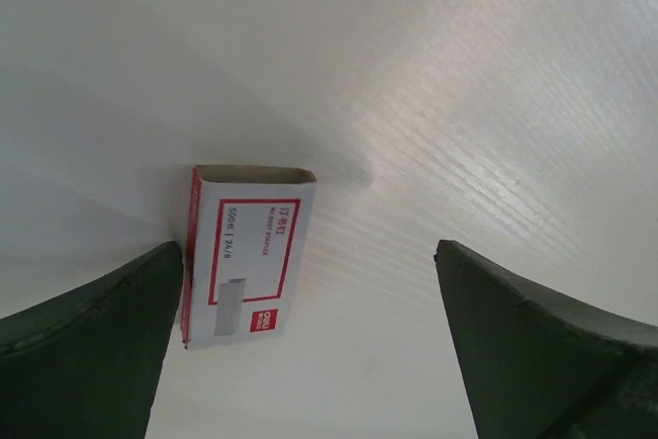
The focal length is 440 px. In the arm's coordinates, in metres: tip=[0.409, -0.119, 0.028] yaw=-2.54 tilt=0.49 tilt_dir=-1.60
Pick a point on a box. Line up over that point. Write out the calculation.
Box: pixel (250, 203)
Spot straight below the gripper: (304, 243)
Offset right in the image ≈ -0.018 m
Offset up in the image ≈ 0.020 m
Image right, in the arm's axes = (cos(yaw), sin(yaw)) = (cos(-2.54), sin(-2.54)) = (-0.824, -0.566)
Image up, in the arm's axes = (-sin(yaw), cos(yaw)) = (0.566, -0.824)
Move = offset right · image right + offset up · image up = -0.018 · (-0.824, -0.566) + 0.020 · (0.566, -0.824) = (0.026, -0.006) m
Goal = tip + move = (0.409, -0.119) + (0.026, -0.006) = (0.435, -0.125) m
Distance to move = √(0.026² + (-0.006)²) = 0.027 m
Already lined up (within 0.02 m)? 0.027 ≥ 0.02, so no
